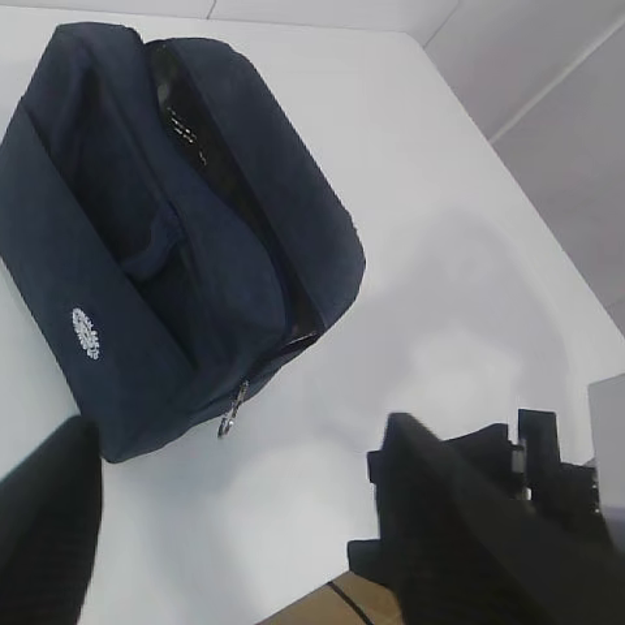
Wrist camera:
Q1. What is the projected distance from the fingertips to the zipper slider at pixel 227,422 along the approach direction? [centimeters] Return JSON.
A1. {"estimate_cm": 26.6}

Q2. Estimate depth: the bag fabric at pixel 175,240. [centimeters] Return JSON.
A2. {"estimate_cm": 30.1}

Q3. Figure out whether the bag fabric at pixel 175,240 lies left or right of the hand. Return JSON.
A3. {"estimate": "left"}

